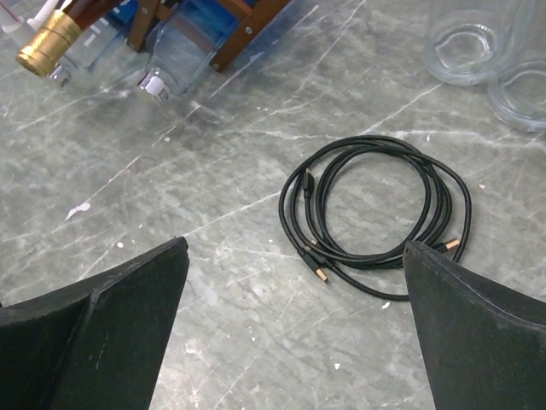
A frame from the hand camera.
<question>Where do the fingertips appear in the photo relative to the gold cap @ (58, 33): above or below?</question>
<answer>Below.</answer>
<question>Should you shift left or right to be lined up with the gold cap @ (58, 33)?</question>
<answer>Left.</answer>
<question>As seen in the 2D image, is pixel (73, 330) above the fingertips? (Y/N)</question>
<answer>N.</answer>
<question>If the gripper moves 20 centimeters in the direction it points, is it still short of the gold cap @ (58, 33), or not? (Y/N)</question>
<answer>Y.</answer>
